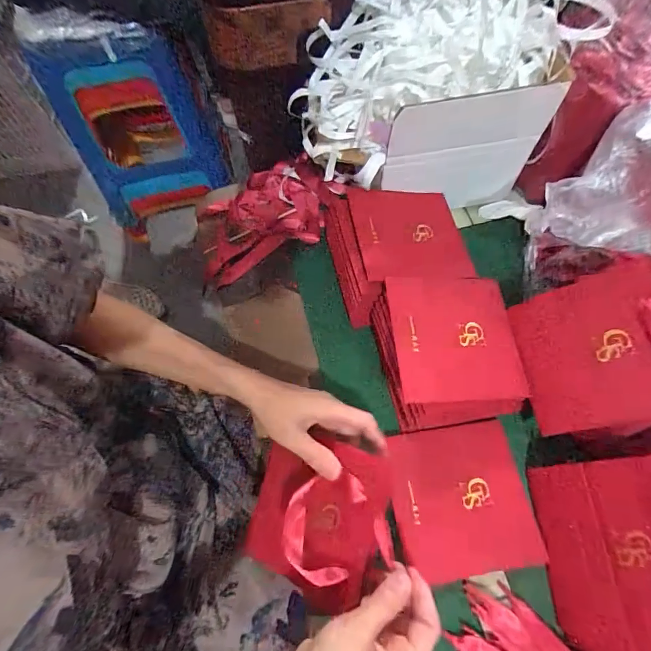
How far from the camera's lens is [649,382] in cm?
35.0

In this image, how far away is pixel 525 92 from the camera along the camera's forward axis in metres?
0.395

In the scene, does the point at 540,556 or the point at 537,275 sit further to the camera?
the point at 537,275

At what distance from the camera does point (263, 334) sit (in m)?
0.500

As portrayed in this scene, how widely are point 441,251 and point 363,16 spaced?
27.1 centimetres

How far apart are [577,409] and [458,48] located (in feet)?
1.241

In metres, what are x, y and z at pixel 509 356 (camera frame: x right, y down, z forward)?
(0.196, 0.033, 0.407)

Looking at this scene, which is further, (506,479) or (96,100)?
(96,100)

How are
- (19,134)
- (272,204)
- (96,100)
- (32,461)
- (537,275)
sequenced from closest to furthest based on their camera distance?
(32,461)
(537,275)
(272,204)
(96,100)
(19,134)

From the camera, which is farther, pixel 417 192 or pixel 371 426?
pixel 417 192

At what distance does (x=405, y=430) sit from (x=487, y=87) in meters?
0.373

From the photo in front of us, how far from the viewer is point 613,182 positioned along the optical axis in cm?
34.3

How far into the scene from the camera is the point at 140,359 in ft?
1.306

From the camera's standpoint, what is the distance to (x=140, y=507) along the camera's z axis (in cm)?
43.6

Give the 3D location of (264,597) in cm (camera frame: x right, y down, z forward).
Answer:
(-7.7, 34.5, 48.3)

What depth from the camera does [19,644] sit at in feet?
0.798

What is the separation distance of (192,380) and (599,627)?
433 millimetres

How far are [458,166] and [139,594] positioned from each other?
0.633m

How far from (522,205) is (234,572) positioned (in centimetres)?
63.0

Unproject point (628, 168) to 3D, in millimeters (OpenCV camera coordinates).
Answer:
(267, -139, 337)

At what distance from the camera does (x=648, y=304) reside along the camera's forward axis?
0.351 meters

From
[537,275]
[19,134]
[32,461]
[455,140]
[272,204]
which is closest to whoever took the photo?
[32,461]

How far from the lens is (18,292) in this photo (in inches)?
11.62
